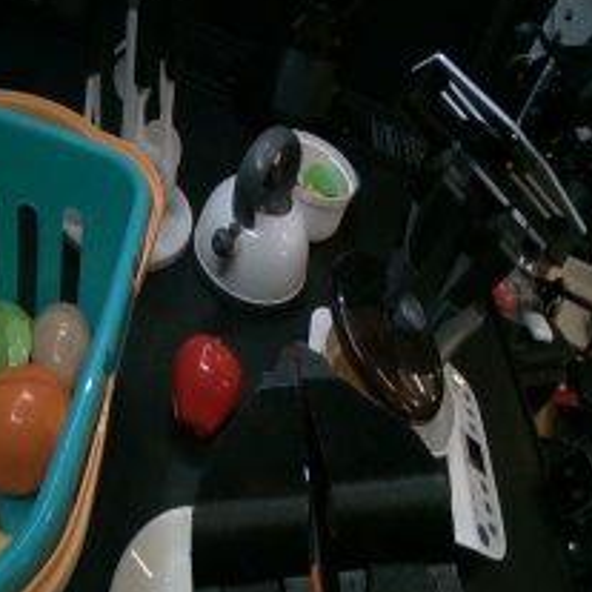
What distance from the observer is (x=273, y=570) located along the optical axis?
0.064m

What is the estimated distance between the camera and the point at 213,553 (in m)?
0.064

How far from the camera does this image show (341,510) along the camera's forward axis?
0.065 meters

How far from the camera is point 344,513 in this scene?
0.065m

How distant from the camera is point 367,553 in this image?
66 millimetres

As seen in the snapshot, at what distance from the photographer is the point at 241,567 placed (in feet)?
0.210

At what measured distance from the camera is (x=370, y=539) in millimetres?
66

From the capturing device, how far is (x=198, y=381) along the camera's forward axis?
1.186 feet
